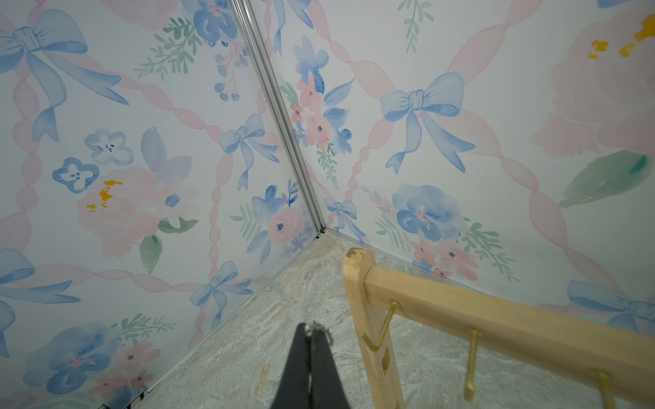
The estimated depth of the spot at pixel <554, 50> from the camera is 10 inches.
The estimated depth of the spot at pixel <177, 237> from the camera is 23 inches.
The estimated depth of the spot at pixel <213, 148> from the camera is 23 inches.
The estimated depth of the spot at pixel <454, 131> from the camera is 15 inches.
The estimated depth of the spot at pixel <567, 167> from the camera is 12 inches.
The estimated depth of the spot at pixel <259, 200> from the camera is 28 inches.
